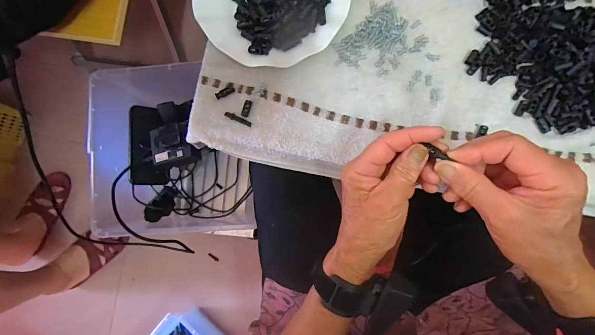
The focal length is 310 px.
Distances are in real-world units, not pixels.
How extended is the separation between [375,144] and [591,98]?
26.9cm

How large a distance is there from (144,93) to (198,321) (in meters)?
0.566

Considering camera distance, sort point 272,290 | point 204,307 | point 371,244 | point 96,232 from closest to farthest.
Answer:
point 371,244 < point 272,290 < point 96,232 < point 204,307

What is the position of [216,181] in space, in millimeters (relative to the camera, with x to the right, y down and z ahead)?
(-178, 32, 670)

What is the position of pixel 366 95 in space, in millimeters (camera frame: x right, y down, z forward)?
(85, -88, 374)

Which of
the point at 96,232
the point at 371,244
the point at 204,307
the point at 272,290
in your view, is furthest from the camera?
the point at 204,307

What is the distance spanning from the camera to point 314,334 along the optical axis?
30.1 cm

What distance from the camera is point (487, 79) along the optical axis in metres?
0.365

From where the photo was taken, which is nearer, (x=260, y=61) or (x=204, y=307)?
(x=260, y=61)

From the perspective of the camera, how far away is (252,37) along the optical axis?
1.219 ft

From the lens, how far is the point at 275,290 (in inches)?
16.20

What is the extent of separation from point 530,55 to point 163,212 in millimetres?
650

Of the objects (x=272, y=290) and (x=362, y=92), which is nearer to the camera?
(x=362, y=92)

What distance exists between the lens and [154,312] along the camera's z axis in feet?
2.771

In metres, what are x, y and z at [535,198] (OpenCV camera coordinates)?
(0.172, 0.022, 0.222)

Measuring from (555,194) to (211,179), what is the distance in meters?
0.586

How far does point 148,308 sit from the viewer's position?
84.5cm

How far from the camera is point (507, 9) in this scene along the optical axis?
1.190 feet

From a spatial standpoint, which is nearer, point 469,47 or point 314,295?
point 314,295

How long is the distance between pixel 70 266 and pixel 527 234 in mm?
997

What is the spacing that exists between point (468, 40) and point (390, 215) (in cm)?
25.8

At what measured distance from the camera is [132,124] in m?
0.636

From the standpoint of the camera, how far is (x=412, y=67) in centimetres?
37.3
